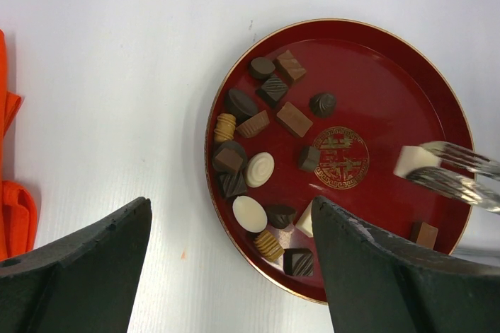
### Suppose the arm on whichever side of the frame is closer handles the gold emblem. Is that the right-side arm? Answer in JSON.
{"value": "yes"}

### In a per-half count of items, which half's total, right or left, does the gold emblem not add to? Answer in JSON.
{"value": "left"}

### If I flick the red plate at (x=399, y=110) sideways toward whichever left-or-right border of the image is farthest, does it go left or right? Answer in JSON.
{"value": "left"}

